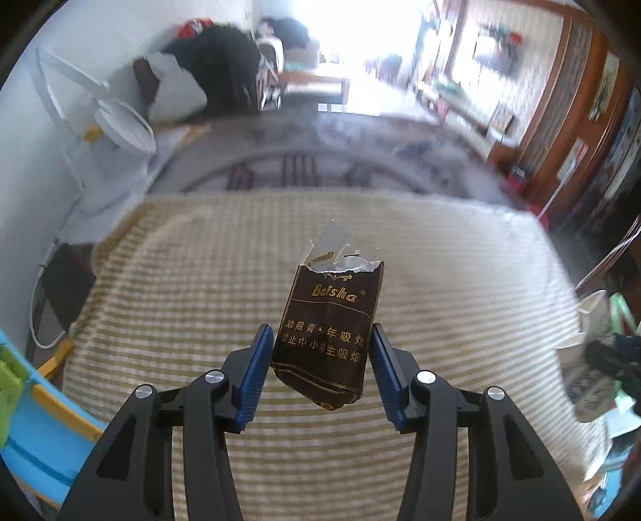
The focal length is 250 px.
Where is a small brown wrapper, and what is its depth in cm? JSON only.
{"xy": [319, 357], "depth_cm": 10.2}
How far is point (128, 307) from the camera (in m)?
0.197
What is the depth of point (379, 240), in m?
0.273
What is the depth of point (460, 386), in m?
0.185
